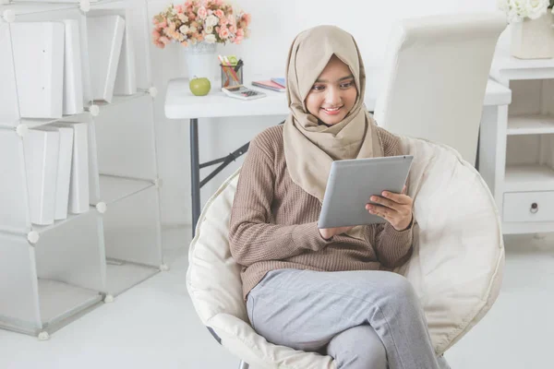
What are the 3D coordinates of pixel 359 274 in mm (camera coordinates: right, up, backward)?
(168, -183, -1664)

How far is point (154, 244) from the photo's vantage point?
3479 mm

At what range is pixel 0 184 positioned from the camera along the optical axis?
2.72m

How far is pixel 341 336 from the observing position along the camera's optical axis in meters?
1.62

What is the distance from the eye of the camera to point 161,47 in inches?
124

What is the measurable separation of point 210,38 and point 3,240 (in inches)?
41.0

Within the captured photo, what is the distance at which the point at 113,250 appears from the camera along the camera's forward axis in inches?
136

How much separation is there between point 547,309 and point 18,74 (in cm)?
193

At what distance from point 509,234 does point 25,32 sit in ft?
6.94

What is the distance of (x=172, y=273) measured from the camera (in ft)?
10.5

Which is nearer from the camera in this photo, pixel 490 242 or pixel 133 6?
pixel 490 242

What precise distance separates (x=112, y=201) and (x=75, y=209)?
212 millimetres

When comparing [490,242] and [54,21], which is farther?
[54,21]

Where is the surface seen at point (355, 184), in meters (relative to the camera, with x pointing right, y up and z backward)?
(0.15, 0.00, -1.62)

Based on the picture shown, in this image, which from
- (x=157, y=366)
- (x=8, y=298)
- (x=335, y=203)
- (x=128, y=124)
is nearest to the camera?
(x=335, y=203)

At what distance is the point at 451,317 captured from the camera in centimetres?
170

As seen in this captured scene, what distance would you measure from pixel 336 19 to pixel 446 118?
0.96 m

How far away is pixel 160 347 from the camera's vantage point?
2602 mm

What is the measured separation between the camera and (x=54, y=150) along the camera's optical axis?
2672mm

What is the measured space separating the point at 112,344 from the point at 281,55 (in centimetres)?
148

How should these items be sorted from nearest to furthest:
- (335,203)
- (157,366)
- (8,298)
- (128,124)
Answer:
1. (335,203)
2. (157,366)
3. (8,298)
4. (128,124)

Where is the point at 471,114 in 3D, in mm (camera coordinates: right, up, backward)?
(642, 230, -2709)

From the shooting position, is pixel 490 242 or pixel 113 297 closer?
pixel 490 242
